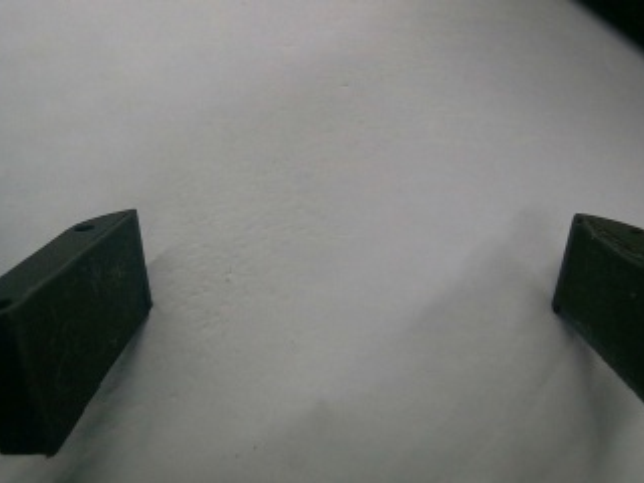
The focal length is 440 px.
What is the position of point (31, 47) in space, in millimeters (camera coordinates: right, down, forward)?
(-84, -56, 126)

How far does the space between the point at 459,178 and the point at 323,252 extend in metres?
0.041

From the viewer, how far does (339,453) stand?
0.085 meters

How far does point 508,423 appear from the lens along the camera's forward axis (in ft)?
0.289

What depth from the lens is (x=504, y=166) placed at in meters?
0.114

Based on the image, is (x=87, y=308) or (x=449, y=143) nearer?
(x=87, y=308)

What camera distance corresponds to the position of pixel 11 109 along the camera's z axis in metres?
0.117

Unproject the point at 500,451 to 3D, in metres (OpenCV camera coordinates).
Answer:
(0.035, 0.042, 0.086)

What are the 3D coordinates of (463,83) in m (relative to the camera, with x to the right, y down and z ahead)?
(0.041, -0.045, 0.125)

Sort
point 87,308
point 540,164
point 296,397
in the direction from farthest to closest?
point 540,164 > point 296,397 > point 87,308

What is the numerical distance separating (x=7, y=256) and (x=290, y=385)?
0.072 meters

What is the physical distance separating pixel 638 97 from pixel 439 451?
0.377 ft

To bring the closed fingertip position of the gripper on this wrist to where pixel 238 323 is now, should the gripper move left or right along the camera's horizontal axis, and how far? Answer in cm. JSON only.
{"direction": "left", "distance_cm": 2.9}

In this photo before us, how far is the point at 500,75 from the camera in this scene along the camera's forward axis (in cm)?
12.7

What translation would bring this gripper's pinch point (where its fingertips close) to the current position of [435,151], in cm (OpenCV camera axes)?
(2.0, -2.6, 0.3)

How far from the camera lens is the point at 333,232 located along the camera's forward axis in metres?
0.105

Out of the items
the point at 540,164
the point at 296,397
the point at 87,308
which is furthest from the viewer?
the point at 540,164

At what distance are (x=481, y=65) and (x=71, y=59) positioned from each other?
0.391ft

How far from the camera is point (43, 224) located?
104 millimetres

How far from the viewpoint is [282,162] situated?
112 millimetres

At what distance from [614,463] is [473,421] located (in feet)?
0.092

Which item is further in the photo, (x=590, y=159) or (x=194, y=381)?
(x=590, y=159)

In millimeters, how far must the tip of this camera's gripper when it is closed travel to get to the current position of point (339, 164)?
23

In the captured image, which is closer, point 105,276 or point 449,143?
point 105,276

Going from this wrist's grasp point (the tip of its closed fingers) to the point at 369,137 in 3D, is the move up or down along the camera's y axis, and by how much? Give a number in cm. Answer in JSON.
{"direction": "up", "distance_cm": 3.0}

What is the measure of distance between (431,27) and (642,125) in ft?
0.219

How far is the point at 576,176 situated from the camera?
4.46 inches
